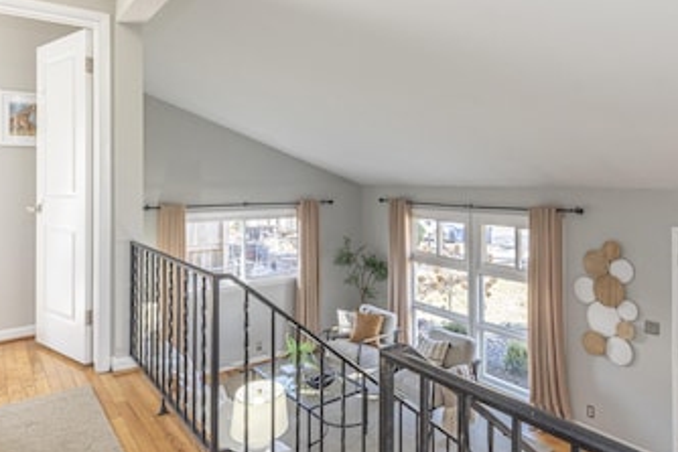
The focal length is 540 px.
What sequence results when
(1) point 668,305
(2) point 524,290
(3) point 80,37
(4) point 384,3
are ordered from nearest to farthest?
(4) point 384,3 < (3) point 80,37 < (1) point 668,305 < (2) point 524,290

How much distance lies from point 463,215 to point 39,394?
4959mm

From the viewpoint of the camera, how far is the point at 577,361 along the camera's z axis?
5.40 meters

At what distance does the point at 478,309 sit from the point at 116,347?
4.64 meters

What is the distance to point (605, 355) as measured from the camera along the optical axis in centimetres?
510

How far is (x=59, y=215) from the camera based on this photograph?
353 centimetres

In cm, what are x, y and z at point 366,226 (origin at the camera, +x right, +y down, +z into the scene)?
(47, -2, 842)

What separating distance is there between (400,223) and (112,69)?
4.89 metres

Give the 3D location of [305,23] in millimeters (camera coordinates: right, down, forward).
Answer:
(-192, -1268, 3365)

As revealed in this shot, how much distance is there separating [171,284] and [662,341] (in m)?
4.21

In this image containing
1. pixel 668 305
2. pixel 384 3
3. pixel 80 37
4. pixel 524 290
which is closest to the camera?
pixel 384 3

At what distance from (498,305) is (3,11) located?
555 centimetres

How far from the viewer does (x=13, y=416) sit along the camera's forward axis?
276cm

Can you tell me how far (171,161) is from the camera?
7109mm

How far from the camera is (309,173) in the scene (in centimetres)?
809

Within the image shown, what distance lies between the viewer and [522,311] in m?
6.29

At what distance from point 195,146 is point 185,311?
5004 millimetres

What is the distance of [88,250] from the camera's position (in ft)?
10.7

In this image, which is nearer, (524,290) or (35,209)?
(35,209)

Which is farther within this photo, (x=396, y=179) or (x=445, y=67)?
(x=396, y=179)

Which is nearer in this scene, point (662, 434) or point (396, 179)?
point (662, 434)

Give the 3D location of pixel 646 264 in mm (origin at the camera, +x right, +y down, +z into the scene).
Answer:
(2803, 346, 4692)

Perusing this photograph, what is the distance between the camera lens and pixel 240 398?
130 inches
